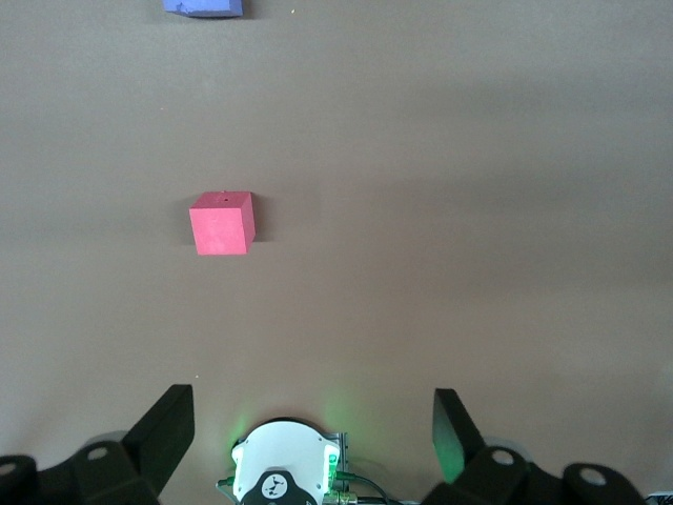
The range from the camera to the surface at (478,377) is 0.654m.
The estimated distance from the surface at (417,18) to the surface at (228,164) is 0.268m.
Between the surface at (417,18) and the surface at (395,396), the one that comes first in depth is the surface at (417,18).
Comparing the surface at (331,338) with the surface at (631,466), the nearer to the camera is the surface at (331,338).
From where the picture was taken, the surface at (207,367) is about 0.637m away.
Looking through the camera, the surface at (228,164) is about 0.497m away.
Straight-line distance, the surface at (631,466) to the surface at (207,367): 0.796m.
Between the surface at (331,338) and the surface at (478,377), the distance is 0.250m.
